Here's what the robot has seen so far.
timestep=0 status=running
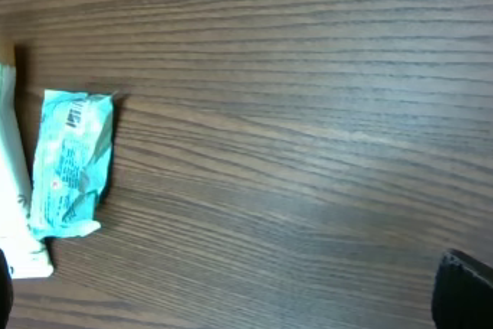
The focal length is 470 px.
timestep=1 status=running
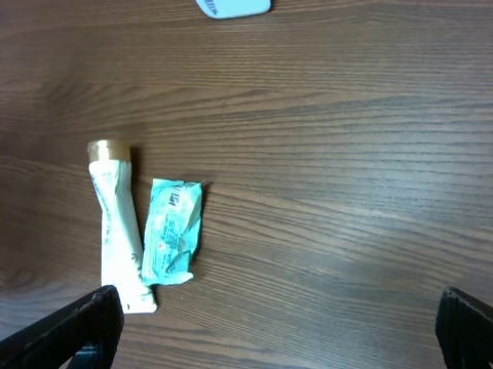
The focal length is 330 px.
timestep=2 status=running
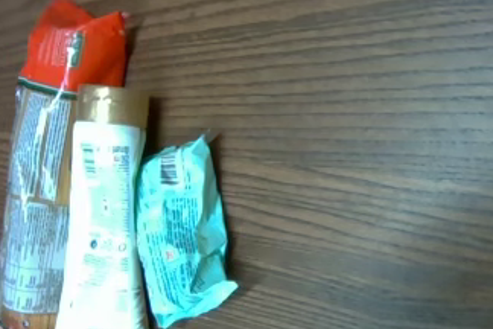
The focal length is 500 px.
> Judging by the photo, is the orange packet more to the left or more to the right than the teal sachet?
left
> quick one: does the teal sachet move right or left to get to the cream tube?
left
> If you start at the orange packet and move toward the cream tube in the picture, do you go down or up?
down
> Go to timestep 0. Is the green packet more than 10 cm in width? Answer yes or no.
no
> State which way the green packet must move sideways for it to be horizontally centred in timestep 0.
right
